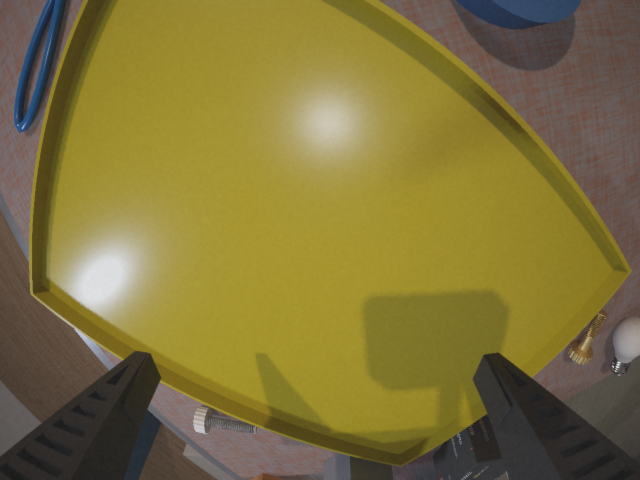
<question>What depth would a depth sensor at the camera report for the box @ (x=470, y=454)? Measure in m. Answer in a sentence.</question>
<answer>The box @ (x=470, y=454) is at a depth of 0.164 m.</answer>
<question>what is distance of the cube @ (x=355, y=469) to the camera
Measure in m. Answer in a sentence.</question>
<answer>The photo places the cube @ (x=355, y=469) at a depth of 0.185 m.</answer>
<question>What's the as-the-crow-flies distance from the bolt @ (x=208, y=421) to the tray @ (x=306, y=217)? Measure in m. Answer in a sentence.</question>
<answer>A string stretched from the bolt @ (x=208, y=421) to the tray @ (x=306, y=217) would measure 0.159 m.</answer>
<question>How much distance separates the camera from the spot at (x=52, y=147)? Measure in m. Answer in a sentence.</question>
<answer>The distance from the camera to the spot at (x=52, y=147) is 0.109 m.</answer>
